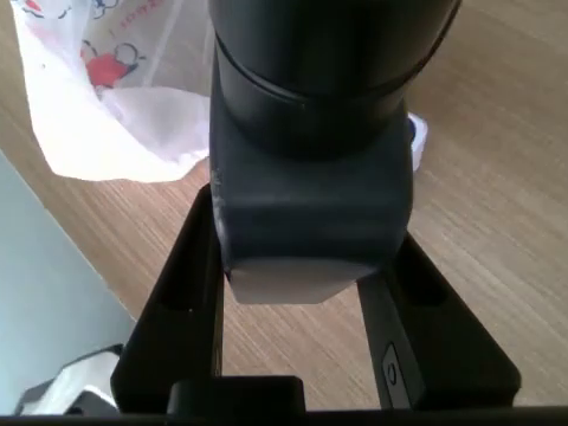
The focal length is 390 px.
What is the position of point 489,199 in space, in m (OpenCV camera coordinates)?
(0.126, -0.008, 0.249)

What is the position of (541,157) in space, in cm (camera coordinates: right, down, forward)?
(15.7, -3.4, 24.9)

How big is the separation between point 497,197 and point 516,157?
0.03 metres

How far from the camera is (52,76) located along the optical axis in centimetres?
27.5

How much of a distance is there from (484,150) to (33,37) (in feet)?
1.08

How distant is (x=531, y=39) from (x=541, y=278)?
0.16m

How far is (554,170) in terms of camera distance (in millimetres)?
246

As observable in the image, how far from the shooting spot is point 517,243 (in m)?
0.24

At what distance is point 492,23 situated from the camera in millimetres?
274

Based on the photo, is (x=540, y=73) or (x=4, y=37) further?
(x=4, y=37)

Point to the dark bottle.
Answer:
(311, 141)

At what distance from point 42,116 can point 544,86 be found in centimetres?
34.8

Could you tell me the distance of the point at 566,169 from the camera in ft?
0.80

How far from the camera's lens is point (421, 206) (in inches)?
10.13

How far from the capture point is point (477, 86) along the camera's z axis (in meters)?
0.27

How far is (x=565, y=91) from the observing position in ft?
0.84
